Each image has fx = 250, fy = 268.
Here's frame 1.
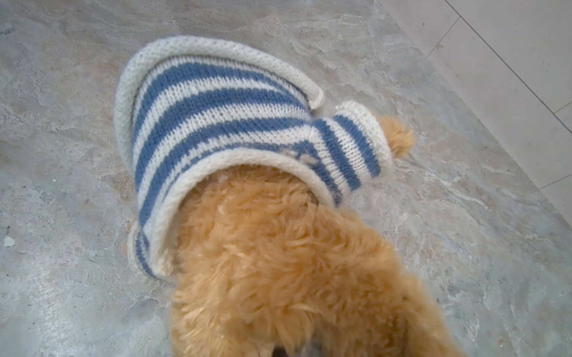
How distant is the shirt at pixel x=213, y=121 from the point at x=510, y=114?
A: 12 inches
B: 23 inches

B

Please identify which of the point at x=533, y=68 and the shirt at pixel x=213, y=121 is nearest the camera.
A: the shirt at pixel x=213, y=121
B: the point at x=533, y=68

A

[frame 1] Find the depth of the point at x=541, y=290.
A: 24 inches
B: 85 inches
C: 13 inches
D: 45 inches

C

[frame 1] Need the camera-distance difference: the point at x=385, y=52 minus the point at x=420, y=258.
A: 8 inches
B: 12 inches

A

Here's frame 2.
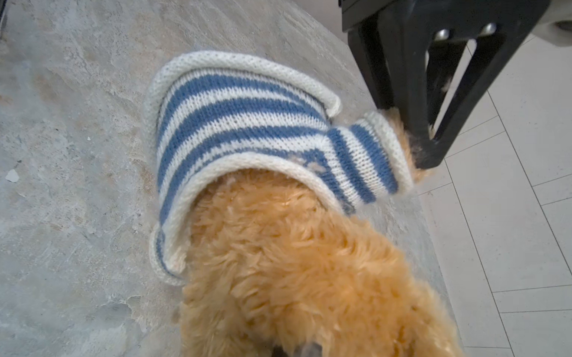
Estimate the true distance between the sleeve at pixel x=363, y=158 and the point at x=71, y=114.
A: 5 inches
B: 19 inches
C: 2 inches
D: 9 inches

D

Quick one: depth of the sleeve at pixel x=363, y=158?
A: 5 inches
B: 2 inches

A

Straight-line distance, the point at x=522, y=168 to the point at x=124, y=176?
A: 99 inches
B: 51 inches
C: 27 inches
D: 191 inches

C

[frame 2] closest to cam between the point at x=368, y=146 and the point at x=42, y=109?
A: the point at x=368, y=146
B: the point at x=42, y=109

A

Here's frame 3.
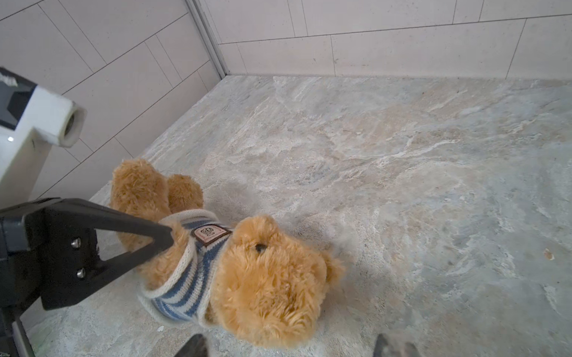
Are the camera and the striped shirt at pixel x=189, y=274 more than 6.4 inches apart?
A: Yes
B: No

A

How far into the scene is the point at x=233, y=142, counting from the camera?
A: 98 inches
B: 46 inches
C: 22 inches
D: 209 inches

C

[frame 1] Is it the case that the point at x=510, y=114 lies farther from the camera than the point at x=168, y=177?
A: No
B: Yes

B

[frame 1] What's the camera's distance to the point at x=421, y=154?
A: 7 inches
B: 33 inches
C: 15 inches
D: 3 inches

C

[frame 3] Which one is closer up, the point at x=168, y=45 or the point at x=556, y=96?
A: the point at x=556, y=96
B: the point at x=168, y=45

A

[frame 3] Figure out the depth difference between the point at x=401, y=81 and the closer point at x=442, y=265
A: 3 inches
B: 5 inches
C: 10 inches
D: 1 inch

C

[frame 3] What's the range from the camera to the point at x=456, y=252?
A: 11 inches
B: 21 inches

A

